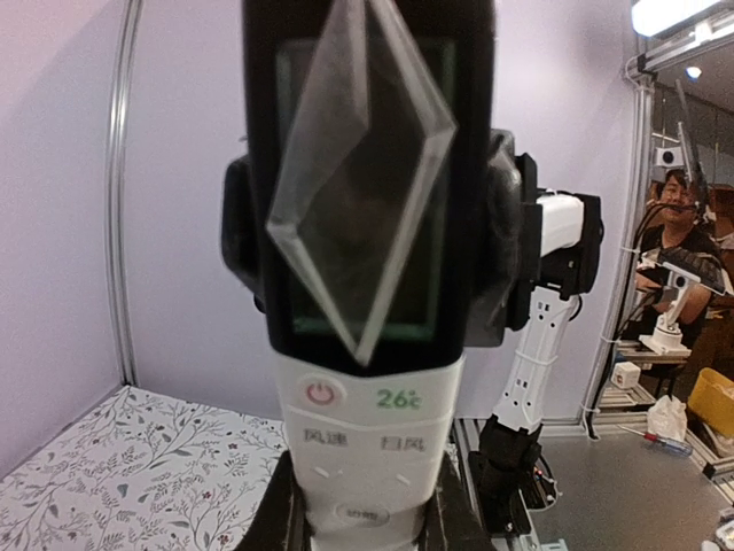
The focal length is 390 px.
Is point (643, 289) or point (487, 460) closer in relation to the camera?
point (487, 460)

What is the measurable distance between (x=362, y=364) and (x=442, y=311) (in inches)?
0.61

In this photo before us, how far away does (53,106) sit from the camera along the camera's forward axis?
487 mm

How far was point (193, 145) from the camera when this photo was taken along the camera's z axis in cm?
67.1

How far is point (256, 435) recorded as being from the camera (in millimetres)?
643

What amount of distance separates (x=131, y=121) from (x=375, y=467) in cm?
84.6

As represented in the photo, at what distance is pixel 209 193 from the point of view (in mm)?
686

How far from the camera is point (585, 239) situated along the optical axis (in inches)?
15.69

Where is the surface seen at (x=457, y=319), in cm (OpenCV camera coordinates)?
(1.5, 0.8, 6.1)

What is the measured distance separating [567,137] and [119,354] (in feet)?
3.34

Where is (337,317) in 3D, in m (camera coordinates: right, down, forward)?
(-0.004, 0.007, 0.060)

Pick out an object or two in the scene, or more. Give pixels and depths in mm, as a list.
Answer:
- red power button (322, 394): 66 mm

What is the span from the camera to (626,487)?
0.50 metres

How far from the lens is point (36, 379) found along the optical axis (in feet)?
1.63

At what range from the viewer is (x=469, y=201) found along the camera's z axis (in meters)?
0.06

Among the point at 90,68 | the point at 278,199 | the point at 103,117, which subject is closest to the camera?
the point at 278,199

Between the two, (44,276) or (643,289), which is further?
(643,289)

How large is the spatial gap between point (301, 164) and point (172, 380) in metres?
0.88
